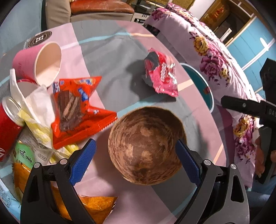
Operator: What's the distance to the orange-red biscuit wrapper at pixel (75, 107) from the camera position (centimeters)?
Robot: 9.9 centimeters
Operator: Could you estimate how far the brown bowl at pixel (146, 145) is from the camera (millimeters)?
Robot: 150 millimeters
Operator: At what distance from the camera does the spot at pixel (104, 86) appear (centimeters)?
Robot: 16.7 centimeters
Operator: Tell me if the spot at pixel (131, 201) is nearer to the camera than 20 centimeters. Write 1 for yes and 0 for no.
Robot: 1
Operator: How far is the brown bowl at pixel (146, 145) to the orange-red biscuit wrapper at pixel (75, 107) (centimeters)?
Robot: 10.9 centimeters
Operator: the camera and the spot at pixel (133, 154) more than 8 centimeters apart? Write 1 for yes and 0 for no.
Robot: 1
